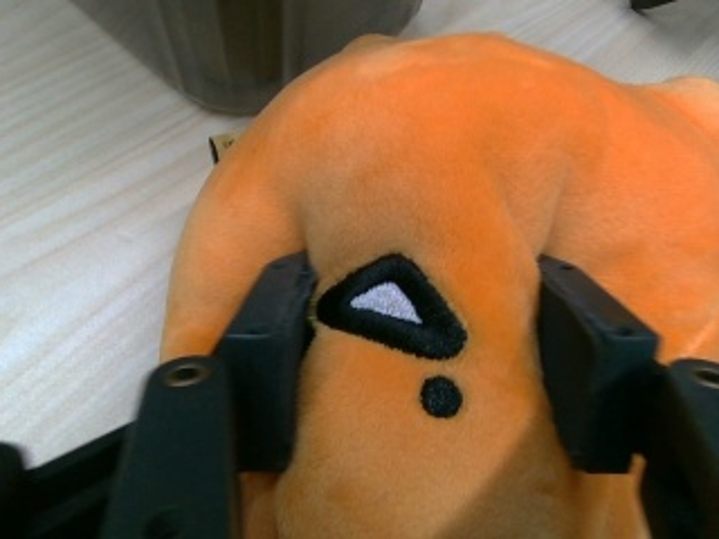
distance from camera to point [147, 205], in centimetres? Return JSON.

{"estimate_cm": 17.3}

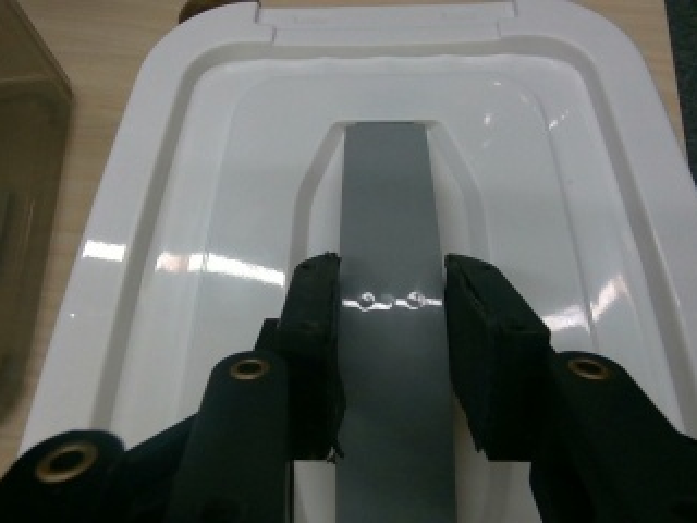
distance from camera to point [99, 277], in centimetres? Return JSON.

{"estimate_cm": 11.9}

